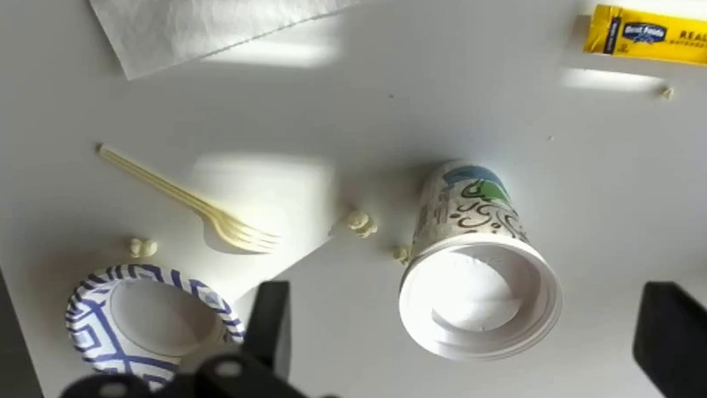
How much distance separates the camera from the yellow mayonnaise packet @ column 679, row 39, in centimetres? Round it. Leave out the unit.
40

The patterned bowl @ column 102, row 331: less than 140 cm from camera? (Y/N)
Y

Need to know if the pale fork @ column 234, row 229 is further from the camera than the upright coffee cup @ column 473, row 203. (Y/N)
Y

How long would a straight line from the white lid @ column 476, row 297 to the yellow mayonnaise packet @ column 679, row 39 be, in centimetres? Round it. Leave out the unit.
20

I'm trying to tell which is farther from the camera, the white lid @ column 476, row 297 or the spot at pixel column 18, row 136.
spot at pixel column 18, row 136

